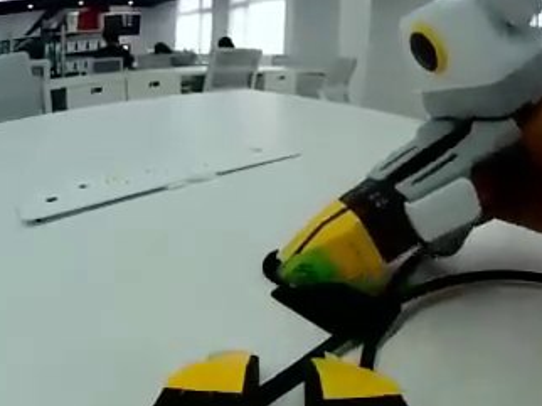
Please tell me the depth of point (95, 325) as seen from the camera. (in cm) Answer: 14.5 centimetres.
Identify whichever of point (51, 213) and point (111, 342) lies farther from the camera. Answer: Point (51, 213).
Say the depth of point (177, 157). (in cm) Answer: 38.7 centimetres.
